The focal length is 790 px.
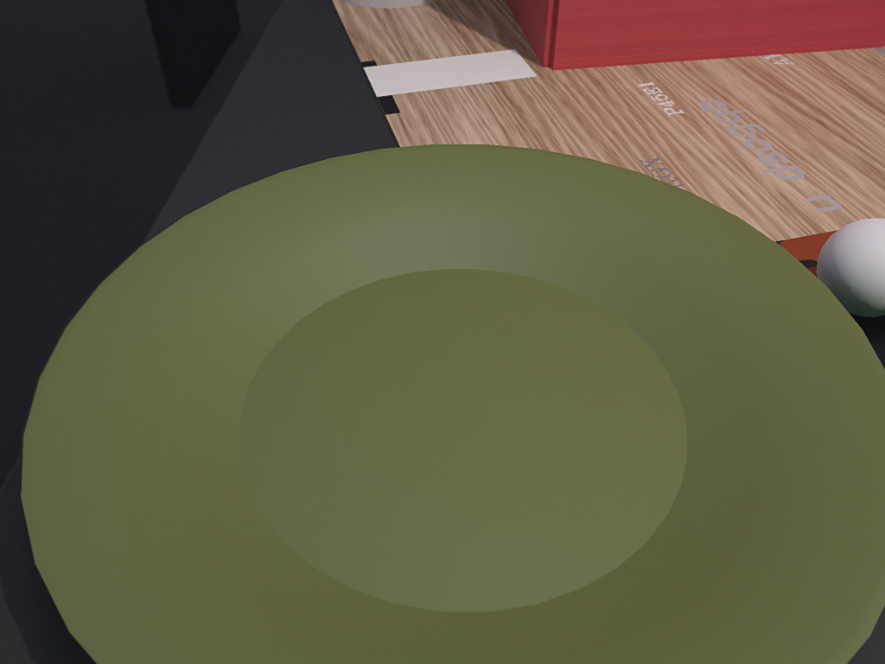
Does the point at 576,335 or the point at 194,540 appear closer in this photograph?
the point at 194,540

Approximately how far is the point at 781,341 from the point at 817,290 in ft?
0.057

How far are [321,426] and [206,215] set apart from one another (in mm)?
75

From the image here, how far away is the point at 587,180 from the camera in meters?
0.240

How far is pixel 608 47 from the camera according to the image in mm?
336

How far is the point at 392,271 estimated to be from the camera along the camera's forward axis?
23.1cm

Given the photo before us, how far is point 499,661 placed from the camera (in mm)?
142

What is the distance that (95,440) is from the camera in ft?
0.556

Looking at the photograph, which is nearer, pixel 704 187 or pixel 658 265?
pixel 658 265

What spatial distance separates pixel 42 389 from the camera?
0.570 feet

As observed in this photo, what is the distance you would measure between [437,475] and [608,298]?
76mm

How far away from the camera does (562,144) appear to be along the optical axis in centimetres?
29.4

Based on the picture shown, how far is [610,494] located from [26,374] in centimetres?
148.9

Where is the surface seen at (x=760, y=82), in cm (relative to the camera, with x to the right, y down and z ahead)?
(13.3, -10.4, 33.1)

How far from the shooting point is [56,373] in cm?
17.8

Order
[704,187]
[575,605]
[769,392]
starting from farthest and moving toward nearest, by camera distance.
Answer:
[704,187] → [769,392] → [575,605]

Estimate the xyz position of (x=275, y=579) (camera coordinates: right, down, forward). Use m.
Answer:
(-0.033, 0.049, 0.156)

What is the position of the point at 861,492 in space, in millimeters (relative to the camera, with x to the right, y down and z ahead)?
(83, 32, 157)

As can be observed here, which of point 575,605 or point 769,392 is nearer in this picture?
point 575,605

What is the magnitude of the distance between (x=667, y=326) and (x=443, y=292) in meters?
0.062

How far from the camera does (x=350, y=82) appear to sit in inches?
13.17

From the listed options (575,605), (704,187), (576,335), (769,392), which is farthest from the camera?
(704,187)

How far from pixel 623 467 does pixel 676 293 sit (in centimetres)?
5.9
